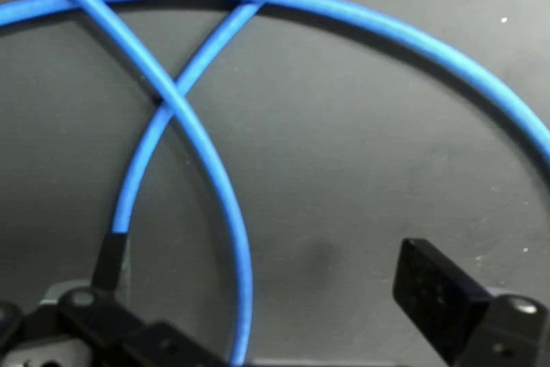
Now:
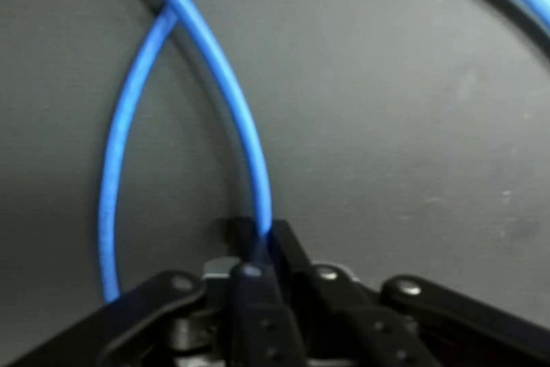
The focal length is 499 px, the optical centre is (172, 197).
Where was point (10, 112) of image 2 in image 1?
[27, 189]
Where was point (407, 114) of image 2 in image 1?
[385, 188]
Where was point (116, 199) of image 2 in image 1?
hidden
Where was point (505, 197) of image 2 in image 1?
[477, 261]
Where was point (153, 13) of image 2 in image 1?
[155, 104]
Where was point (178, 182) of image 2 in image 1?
[177, 249]
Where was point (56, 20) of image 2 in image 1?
[69, 109]
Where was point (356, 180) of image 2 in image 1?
[340, 247]
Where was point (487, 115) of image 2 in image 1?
[458, 189]
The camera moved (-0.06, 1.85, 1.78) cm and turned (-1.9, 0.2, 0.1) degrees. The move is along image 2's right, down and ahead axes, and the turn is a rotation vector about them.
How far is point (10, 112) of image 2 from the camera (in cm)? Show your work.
Same point in image 1: (27, 189)
Lens distortion: small
Without the rotation = (27, 189) rotated by (1.9, -0.2, -0.1) degrees = (25, 173)
Parallax in y = 173 - 112 = 61 px
Pixels from centre = 173 - 197 = -24 px
Depth = (focal length × move down - pixels from centre × move ahead) / parallax = (499 × 1.85 - (-24) × 1.78) / 61 = (923.15 - (-42.72)) / 61 = 965.87 / 61 = 15.8 cm
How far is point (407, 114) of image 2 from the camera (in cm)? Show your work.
Same point in image 1: (385, 188)
Lens distortion: small
Without the rotation = (385, 188) rotated by (1.9, -0.2, -0.1) degrees = (383, 171)
Parallax in y = 171 - 114 = 57 px
Pixels from centre = 171 - 197 = -26 px
Depth = (focal length × move down - pixels from centre × move ahead) / parallax = (499 × 1.85 - (-26) × 1.78) / 57 = (923.15 - (-46.28)) / 57 = 969.43 / 57 = 17.0 cm
